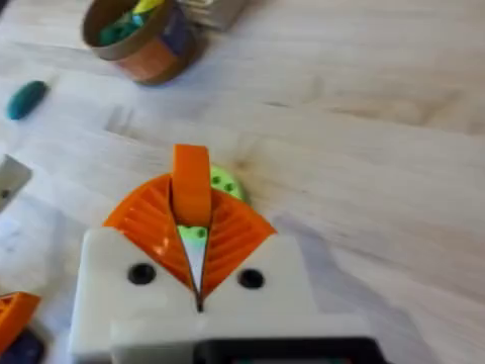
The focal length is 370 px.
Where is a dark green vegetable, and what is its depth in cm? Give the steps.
Pixel: (27, 99)
Edge pixels: (8, 117), (43, 82)
Size in pixels = √((43 - 8)² + (117 - 82)²) = 49 px
Actual size ≈ 8.9 cm
Distance = focal length · actual size / size in pixels = 370 · 8.9 / 49 = 67.2 cm
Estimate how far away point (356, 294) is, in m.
0.307
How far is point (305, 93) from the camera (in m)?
0.417
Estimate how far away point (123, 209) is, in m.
0.169
